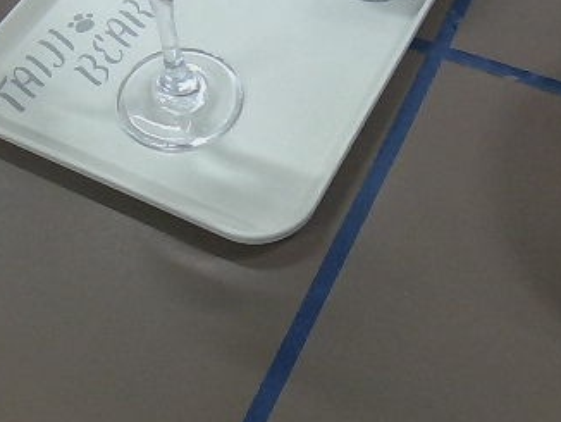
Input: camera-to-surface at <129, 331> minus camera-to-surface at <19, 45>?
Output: -96 mm
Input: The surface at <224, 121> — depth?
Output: 443 mm
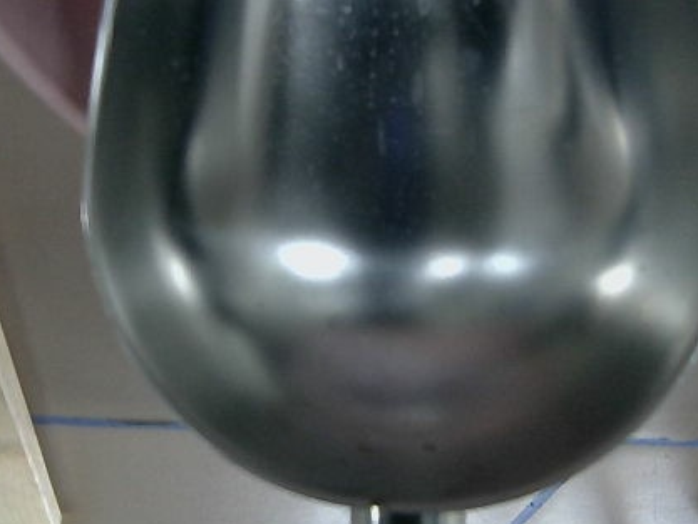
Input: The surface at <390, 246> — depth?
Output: 102 mm
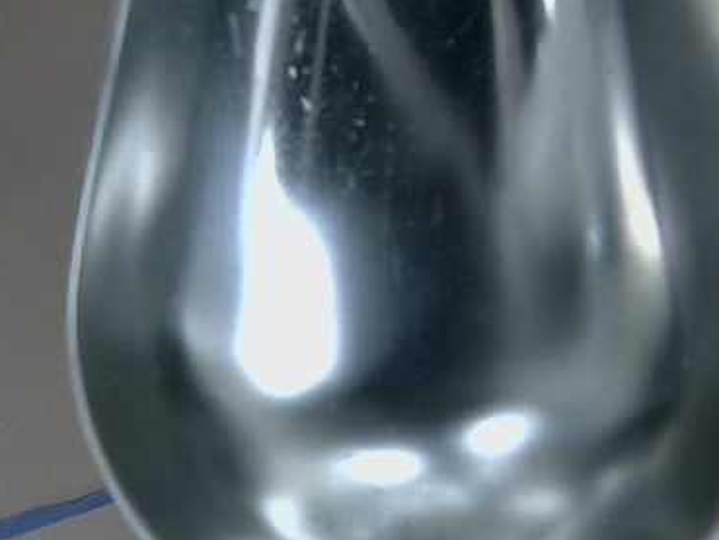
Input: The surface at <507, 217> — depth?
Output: 114 mm
